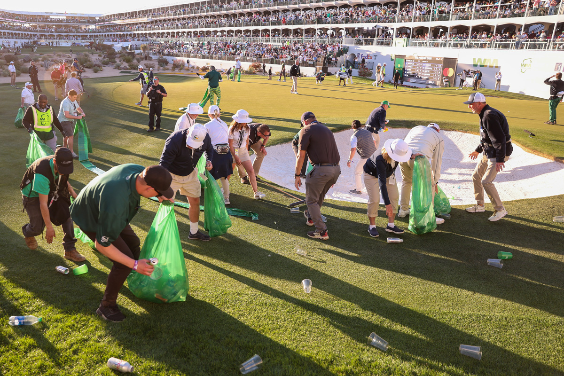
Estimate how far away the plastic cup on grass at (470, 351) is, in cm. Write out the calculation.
Edge pixels: (459, 350), (481, 353)
Real size ≈ 24.1 cm
Size in the image = √((481 - 459)² + (353 - 350)²) = 22 px
Focal length ≈ 360 px
Depth = focal length · real size / size in the image = 360 · 24.1 / 22 = 394.4 cm
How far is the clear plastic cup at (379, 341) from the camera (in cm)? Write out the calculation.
Edge pixels: (368, 337), (387, 345)
Real size ≈ 23.0 cm
Size in the image = √((387 - 368)² + (345 - 337)²) = 21 px
Depth = focal length · real size / size in the image = 360 · 23.0 / 21 = 394.3 cm
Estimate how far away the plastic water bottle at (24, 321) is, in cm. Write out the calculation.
Edge pixels: (8, 320), (41, 320)
Real size ≈ 36.1 cm
Size in the image = 41 - 8 = 33 px
Depth = focal length · real size / size in the image = 360 · 36.1 / 33 = 393.8 cm
